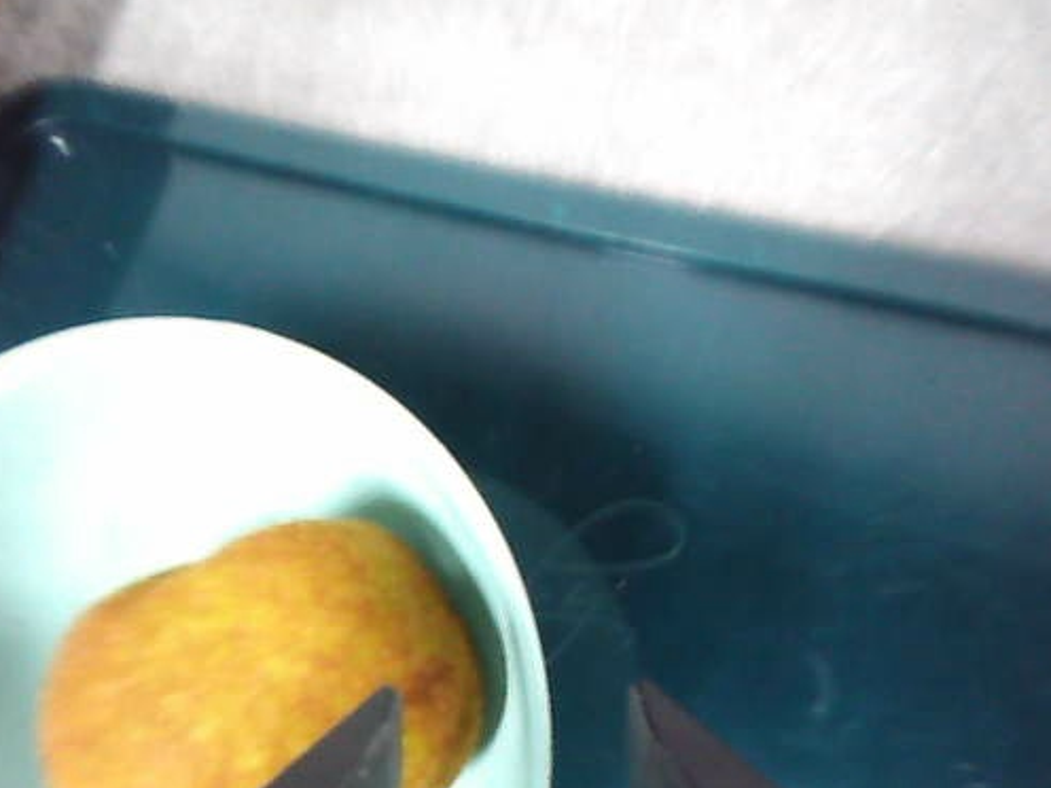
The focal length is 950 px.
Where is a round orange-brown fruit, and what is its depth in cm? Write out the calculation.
Pixel: (251, 693)
Endpoints: (39, 743), (472, 638)
Apparent size = sqrt((472 - 39)^2 + (743 - 638)^2) = 446 px
Physical size: about 7.0 cm
Distance = focal length * physical size / apparent size = 950 * 7.0 / 446 = 14.9 cm
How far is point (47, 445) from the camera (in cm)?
16.2
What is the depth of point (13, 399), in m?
0.15
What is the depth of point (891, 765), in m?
0.16
